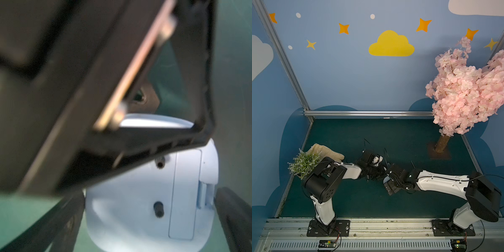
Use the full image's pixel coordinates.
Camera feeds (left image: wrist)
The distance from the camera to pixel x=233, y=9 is 11.6 cm.
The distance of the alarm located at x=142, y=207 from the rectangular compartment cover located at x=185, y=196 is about 2.9 cm.
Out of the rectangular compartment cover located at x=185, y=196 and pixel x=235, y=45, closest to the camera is the rectangular compartment cover located at x=185, y=196.
